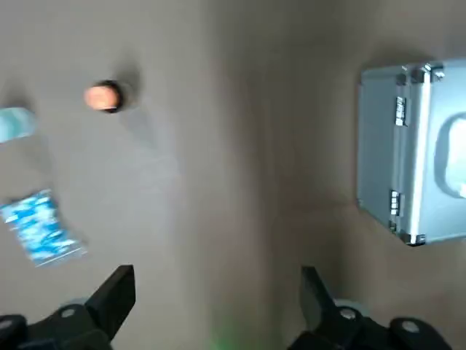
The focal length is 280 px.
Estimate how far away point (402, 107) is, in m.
0.368
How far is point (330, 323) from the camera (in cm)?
9.1
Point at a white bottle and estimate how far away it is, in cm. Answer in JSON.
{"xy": [17, 119], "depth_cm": 41.6}
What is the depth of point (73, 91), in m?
0.441
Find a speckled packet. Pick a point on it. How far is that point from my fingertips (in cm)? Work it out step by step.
Where the fingertips would meet: at (219, 270), depth ~ 15.6 cm
Speckled packet: at (33, 216), depth ~ 48.1 cm
Forward = object depth - fingertip depth = 48.1 - 15.6 = 32.5 cm
Right of the fingertips ~ -33.7 cm
Down from the fingertips ~ 1.4 cm
Distance = sqrt(forward**2 + right**2 + down**2) = sqrt(32.5**2 + (-33.7)**2 + 1.4**2) = 46.8 cm
